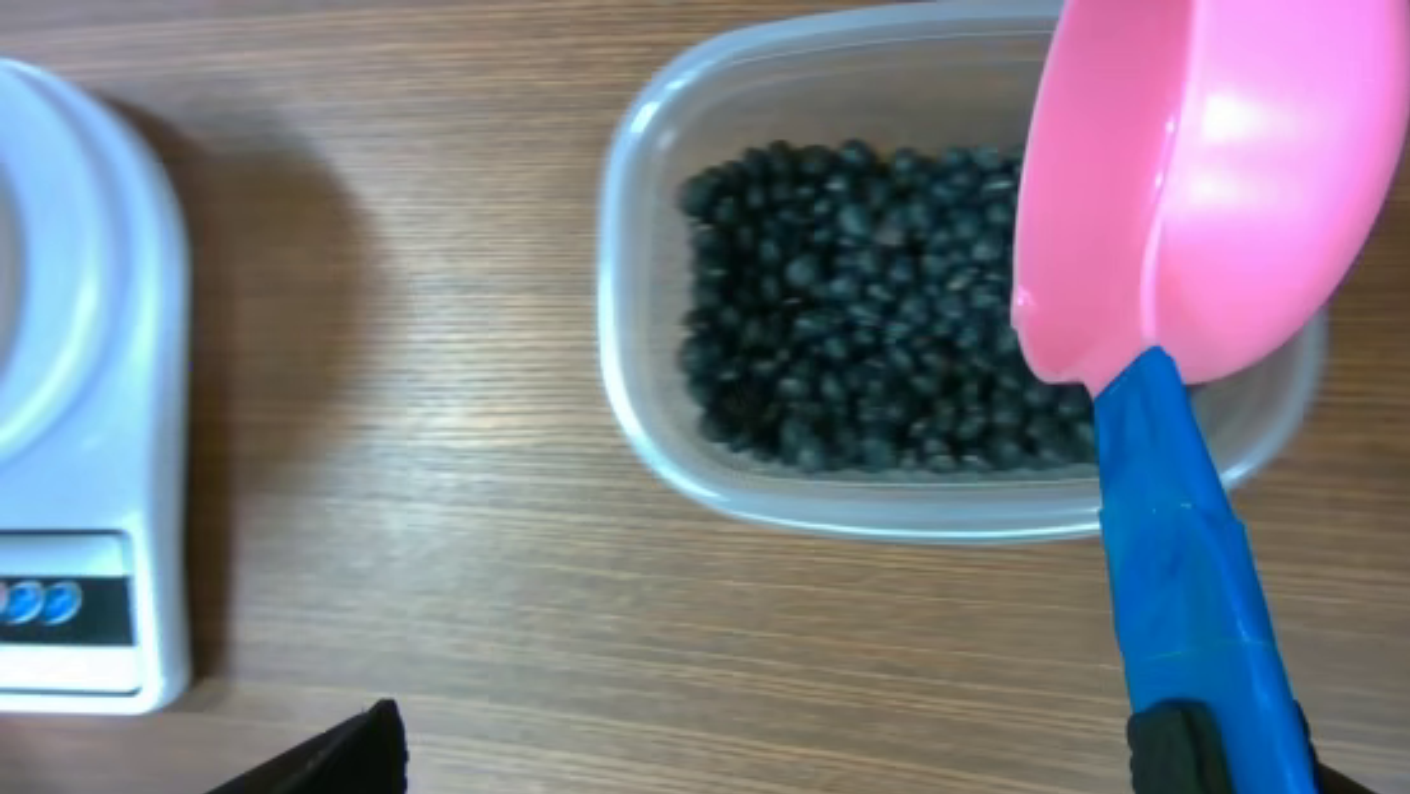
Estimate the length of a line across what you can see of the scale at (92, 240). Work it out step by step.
Real span ≈ 20.2 cm
Edge pixels: (94, 100), (94, 711)
Span in pixels = 711 - 100 = 611 px
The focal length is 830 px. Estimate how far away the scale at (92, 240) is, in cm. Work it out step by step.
Depth = focal length * real span / span in pixels = 830 * 20.2 / 611 = 27.4 cm
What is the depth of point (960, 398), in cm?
22.4
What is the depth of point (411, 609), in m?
0.275
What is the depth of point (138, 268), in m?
0.264
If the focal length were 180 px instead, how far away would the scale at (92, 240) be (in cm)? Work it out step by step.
Depth = focal length * real span / span in pixels = 180 * 20.2 / 611 = 6.0 cm
